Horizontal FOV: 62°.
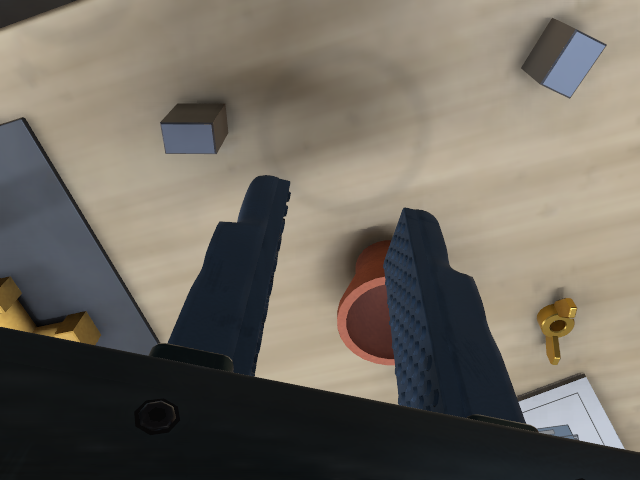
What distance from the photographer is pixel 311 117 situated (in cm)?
26.5

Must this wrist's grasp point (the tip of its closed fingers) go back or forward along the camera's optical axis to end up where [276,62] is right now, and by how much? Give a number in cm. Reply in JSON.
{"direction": "forward", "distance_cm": 9.9}

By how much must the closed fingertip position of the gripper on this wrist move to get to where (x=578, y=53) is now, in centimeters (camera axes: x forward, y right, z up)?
(6.3, 9.9, 7.1)

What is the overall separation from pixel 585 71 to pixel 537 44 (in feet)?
0.099

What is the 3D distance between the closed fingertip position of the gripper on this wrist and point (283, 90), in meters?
0.128

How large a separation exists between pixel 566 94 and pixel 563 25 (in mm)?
29

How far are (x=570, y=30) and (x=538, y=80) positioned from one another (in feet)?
0.072

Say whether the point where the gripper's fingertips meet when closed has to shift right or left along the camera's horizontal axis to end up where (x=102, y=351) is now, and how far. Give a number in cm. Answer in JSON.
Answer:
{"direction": "left", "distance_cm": 3.1}

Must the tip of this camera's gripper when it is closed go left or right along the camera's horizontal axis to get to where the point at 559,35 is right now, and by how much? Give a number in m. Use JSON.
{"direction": "right", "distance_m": 0.095}

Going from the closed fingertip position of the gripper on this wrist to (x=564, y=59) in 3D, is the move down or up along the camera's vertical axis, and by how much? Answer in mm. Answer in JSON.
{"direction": "up", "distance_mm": 69}

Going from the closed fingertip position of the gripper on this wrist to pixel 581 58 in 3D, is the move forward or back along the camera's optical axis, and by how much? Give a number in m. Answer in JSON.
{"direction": "forward", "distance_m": 0.064}

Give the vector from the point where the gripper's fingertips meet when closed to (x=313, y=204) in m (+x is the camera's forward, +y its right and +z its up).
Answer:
(0.137, -0.009, 0.015)

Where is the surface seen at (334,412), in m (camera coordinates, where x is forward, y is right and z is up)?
(0.064, 0.002, -0.021)

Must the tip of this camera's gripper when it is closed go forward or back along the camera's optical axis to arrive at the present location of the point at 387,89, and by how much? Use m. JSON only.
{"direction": "forward", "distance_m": 0.104}

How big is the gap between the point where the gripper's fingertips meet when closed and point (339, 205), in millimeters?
138

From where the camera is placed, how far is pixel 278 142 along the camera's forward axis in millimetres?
272

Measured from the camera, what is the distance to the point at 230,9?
0.241 metres

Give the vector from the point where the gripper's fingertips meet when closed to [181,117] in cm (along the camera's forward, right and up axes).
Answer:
(9.2, -6.9, 5.1)

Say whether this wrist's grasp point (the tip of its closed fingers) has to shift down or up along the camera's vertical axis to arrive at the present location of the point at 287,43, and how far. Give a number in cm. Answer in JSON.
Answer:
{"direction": "up", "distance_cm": 8.6}

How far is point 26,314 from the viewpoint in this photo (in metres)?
0.325
